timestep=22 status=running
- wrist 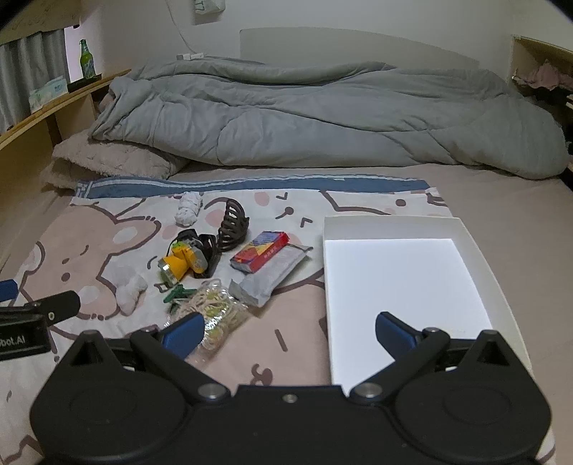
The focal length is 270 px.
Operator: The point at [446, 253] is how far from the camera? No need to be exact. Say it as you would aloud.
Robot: forty-four centimetres
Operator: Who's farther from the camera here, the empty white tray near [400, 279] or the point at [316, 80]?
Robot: the point at [316, 80]
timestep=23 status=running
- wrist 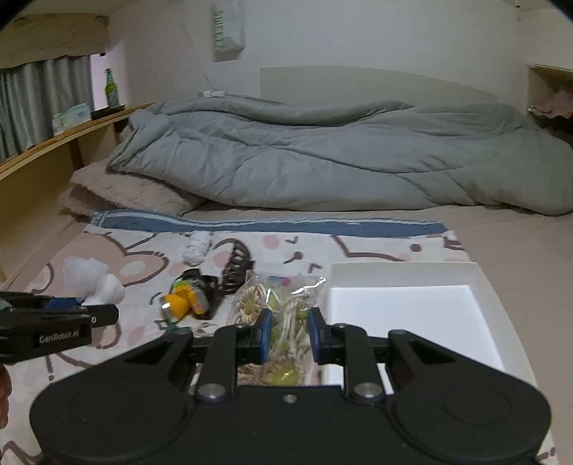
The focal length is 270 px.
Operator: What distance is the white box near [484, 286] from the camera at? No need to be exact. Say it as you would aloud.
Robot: thirty-six centimetres
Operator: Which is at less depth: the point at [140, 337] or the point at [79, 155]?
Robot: the point at [140, 337]
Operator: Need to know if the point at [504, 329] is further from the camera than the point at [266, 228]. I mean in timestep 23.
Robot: no
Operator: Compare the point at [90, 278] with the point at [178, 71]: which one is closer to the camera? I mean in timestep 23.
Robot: the point at [90, 278]
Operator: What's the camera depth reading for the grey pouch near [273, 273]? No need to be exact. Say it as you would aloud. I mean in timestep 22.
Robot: forty centimetres
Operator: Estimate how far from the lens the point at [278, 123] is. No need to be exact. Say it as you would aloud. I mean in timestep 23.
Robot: eighty-nine centimetres
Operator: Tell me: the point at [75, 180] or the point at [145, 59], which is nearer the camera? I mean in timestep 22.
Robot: the point at [75, 180]
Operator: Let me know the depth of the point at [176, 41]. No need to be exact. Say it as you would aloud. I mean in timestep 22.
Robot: eighty-six centimetres
